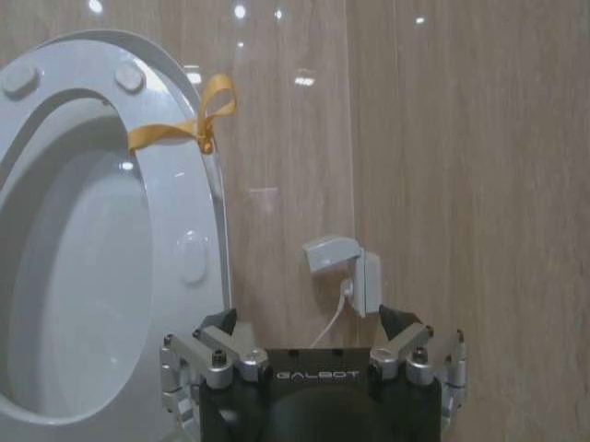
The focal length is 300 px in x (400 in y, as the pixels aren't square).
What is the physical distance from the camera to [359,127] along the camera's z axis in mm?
705

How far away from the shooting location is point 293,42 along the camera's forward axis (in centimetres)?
75.1

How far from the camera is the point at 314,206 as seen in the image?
0.735 metres

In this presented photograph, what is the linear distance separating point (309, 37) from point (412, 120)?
0.397 metres

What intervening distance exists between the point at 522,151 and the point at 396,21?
318 millimetres

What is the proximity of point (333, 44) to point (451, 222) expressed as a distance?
1.713 feet

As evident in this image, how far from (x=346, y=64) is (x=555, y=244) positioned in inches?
24.07

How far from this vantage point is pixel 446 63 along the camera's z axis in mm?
390

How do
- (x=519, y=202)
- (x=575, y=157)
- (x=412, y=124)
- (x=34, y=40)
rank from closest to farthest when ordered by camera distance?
(x=575, y=157), (x=519, y=202), (x=412, y=124), (x=34, y=40)

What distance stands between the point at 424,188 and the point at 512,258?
0.544 ft

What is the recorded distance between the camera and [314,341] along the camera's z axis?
0.714m

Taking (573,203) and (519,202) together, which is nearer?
(573,203)

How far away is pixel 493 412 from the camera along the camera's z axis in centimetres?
33.2

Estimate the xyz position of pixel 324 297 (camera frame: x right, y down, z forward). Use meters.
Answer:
(0.064, 0.132, 0.724)

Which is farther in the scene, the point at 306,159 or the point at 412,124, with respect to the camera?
the point at 306,159

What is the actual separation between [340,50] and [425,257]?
0.496m

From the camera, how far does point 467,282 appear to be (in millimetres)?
363

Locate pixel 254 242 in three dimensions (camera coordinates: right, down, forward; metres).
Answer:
(-0.102, 0.031, 0.712)

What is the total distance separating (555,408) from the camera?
10.31 inches

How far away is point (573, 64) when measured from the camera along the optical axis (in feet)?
0.777

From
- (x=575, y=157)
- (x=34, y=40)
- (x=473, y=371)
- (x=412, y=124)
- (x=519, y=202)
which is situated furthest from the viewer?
(x=34, y=40)

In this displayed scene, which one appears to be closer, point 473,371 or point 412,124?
point 473,371

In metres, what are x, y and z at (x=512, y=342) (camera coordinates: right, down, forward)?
(0.220, 0.090, 0.303)
